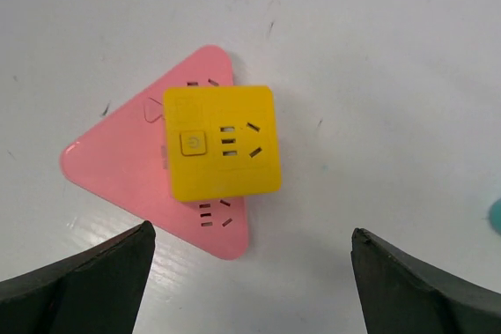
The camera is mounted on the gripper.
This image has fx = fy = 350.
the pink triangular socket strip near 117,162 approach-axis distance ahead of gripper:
72 mm
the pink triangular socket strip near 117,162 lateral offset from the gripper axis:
Left by 90 mm
